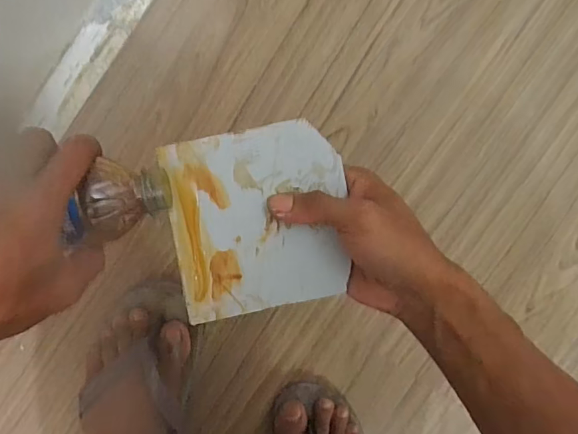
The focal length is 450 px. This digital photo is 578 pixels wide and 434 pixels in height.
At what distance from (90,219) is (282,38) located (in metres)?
0.279

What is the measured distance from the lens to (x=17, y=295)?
0.757 feet

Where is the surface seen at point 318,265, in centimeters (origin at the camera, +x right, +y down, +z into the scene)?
(2.1, 3.5, 32.6)

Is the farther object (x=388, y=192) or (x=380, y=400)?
(x=380, y=400)

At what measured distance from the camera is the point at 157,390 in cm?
41.8

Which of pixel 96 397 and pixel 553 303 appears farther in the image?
pixel 553 303

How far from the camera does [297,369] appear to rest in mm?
493

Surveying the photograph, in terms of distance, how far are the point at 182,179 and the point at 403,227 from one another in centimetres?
15.2

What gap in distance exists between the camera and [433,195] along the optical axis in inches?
19.15

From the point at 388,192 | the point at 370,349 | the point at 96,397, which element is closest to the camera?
the point at 388,192

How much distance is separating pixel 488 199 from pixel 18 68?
18.61 inches

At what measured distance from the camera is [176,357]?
1.434 ft

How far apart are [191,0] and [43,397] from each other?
0.439m

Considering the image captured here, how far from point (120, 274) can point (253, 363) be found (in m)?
0.171

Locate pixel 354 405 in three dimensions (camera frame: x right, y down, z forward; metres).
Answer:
(0.070, 0.204, 0.499)

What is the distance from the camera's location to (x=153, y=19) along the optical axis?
17.53 inches

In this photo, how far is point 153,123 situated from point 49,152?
8.01 inches

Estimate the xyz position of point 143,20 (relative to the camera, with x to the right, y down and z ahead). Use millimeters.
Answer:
(-145, -196, 444)

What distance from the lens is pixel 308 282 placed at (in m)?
0.325

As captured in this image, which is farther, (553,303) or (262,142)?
(553,303)

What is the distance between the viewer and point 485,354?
0.995 ft

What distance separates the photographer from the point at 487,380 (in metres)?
0.309

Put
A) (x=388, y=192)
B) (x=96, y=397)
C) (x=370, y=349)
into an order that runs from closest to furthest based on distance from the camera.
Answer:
1. (x=388, y=192)
2. (x=96, y=397)
3. (x=370, y=349)
